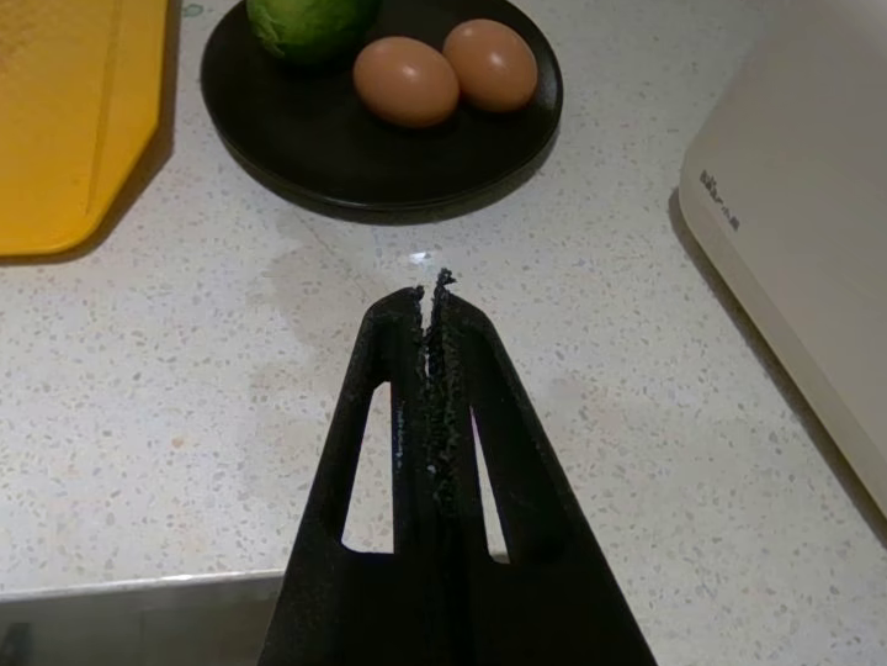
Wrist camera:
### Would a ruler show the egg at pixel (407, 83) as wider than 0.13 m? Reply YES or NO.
NO

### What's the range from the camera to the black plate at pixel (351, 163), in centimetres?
approx. 42.5 cm

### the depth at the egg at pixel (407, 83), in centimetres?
approx. 41.2 cm

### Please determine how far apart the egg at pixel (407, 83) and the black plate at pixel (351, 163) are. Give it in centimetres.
approx. 5.0 cm

